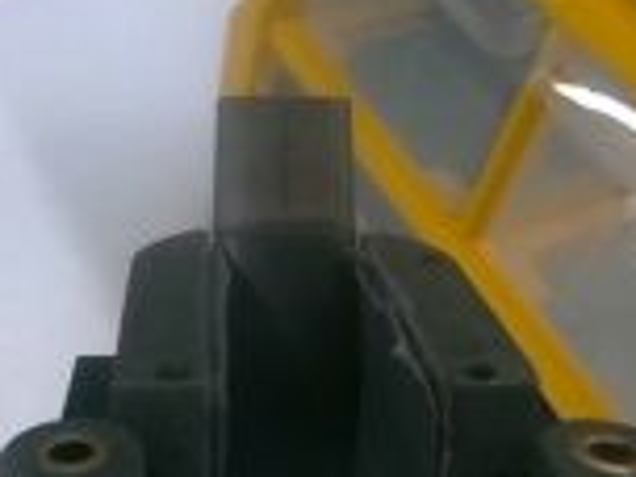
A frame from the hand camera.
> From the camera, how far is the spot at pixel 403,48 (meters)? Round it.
0.30 metres
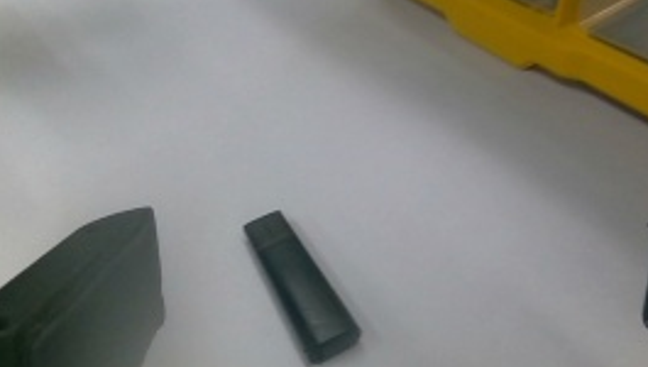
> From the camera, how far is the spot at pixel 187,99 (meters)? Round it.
0.28 metres
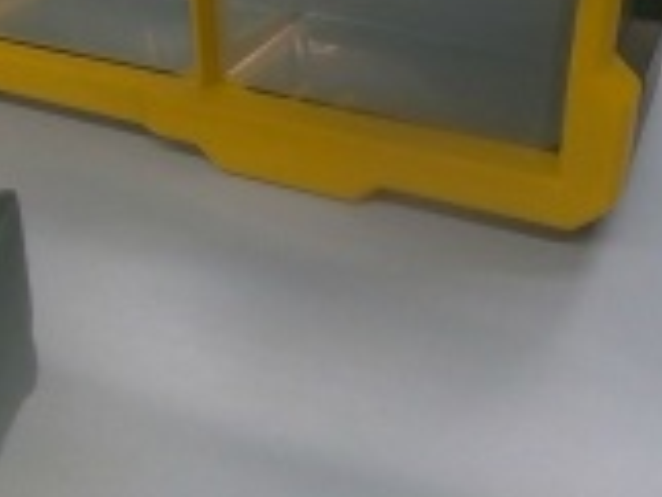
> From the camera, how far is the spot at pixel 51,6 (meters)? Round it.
0.31 metres
